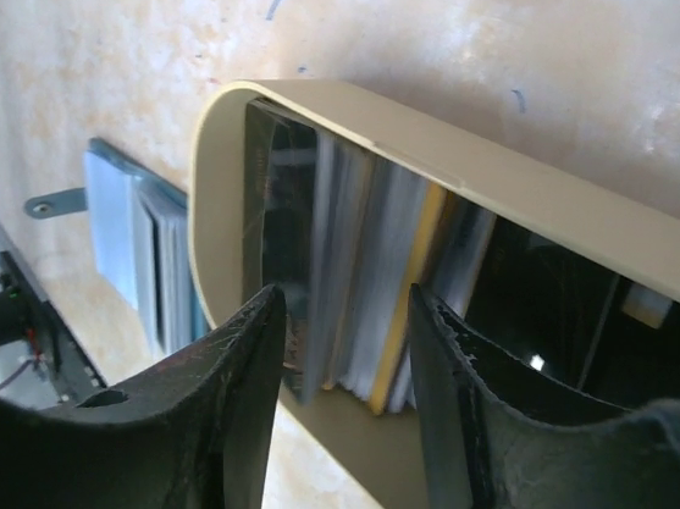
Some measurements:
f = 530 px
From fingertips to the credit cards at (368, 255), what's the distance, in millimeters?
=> 13 millimeters
